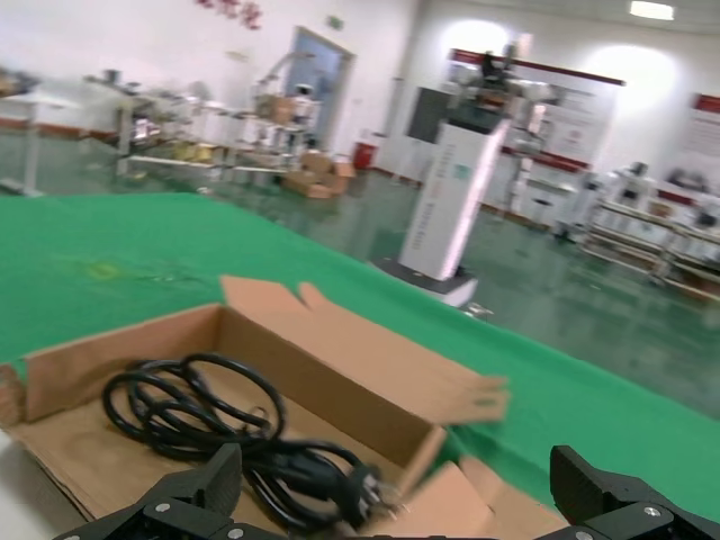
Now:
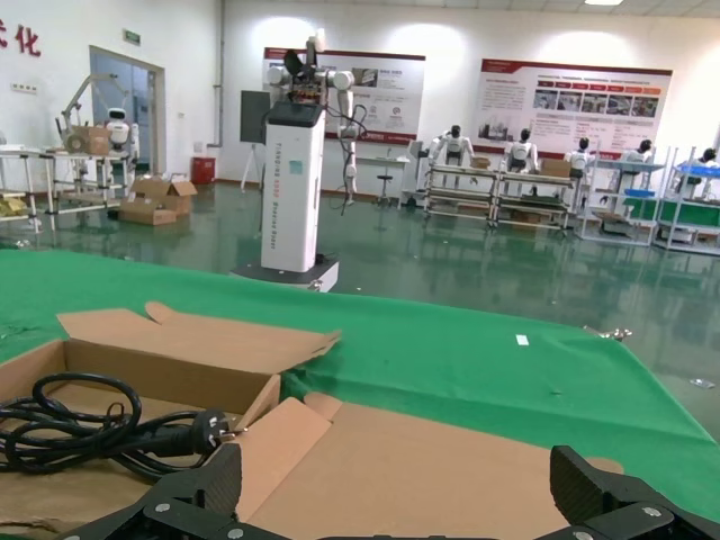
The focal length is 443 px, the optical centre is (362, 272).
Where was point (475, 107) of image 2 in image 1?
[671, 147]
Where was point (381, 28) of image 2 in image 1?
[583, 45]
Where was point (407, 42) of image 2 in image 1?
[609, 63]
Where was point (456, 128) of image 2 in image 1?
[641, 166]
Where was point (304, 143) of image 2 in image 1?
[477, 149]
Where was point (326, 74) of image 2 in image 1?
[518, 82]
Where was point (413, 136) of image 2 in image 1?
[585, 165]
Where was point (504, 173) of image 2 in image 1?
[686, 228]
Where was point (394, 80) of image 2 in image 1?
[582, 102]
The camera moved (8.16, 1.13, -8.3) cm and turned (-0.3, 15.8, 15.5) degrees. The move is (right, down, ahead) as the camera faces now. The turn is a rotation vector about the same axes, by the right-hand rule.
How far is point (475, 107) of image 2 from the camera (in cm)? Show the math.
Match in image 1: (671, 147)
Lens distortion: small
Corrected for the turn = (671, 147) rotated by (0.3, -15.8, -15.5) degrees = (480, 107)
Parallax in x = 480 − 475 = 5 px, too small to triangulate
Estimated depth ≈ 618.2 cm
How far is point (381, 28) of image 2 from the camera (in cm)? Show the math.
Match in image 1: (583, 45)
Lens distortion: small
Corrected for the turn = (583, 45) rotated by (0.3, -15.8, -15.5) degrees = (386, 27)
Parallax in x = 386 − 381 = 5 px, too small to triangulate
Estimated depth ≈ 607.2 cm
